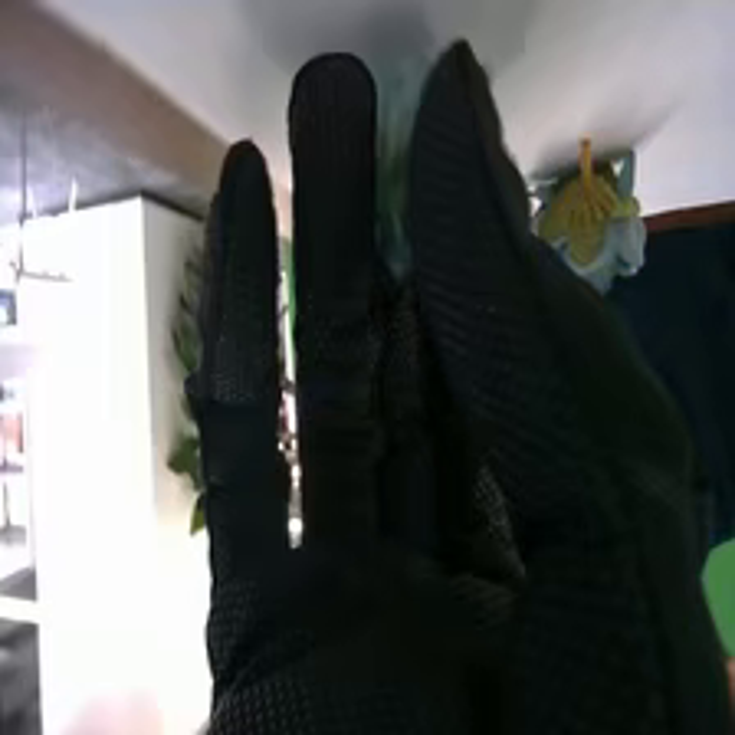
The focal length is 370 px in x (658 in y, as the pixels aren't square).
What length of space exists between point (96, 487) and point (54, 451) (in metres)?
0.309

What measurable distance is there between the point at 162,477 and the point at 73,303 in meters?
0.800

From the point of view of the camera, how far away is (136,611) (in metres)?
2.269

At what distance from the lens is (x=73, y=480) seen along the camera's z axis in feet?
7.481

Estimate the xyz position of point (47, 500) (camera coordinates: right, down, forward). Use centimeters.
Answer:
(-202.4, 47.7, 229.8)

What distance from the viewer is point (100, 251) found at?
2.231 meters

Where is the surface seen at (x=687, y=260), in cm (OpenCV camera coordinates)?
(45.5, -8.4, 52.8)

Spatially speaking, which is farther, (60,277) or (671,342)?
(60,277)

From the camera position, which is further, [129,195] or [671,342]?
[129,195]

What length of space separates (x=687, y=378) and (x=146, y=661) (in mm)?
2739

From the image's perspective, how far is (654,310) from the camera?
53.4 centimetres

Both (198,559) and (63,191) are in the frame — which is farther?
(198,559)

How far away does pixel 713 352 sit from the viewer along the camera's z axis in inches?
20.43

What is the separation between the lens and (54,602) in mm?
2291

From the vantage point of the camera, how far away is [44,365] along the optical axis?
90.00 inches

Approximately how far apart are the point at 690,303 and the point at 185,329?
2543 millimetres

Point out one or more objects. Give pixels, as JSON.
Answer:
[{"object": "yellow-centred flower", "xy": [592, 218]}]

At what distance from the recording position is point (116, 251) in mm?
2223
